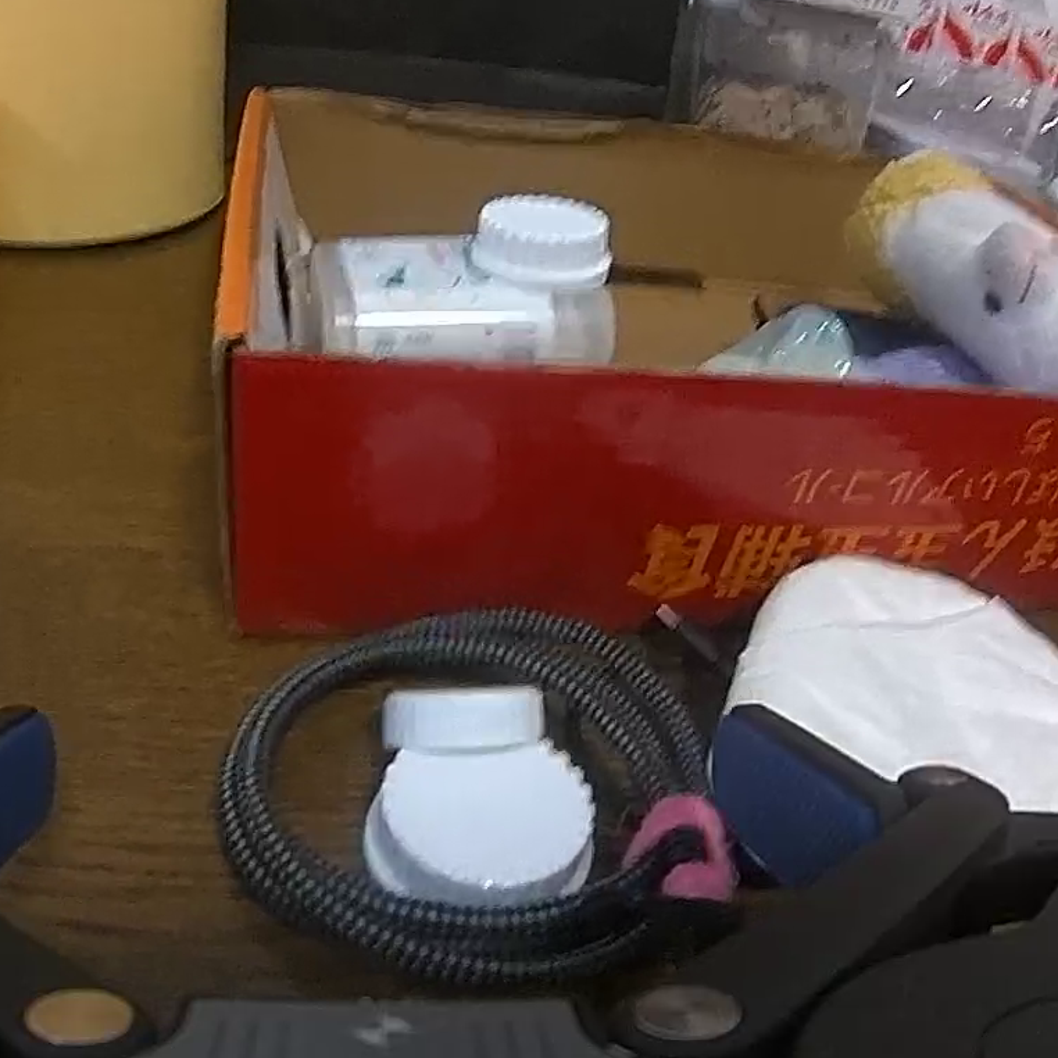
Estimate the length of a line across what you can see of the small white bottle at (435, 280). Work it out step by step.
Physical size ~ 8.3 cm
Endpoints: (311, 280), (606, 280)
Apparent size = 606 - 311 = 295 px
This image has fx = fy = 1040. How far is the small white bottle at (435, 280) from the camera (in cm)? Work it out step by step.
Distance from the camera = focal length * physical size / apparent size = 1040 * 8.3 / 295 = 29.3 cm
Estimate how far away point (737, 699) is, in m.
0.180
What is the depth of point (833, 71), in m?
0.489
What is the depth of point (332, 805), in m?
0.183
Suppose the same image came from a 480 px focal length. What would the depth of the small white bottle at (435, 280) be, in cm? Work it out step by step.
Distance from the camera = focal length * physical size / apparent size = 480 * 8.3 / 295 = 13.5 cm
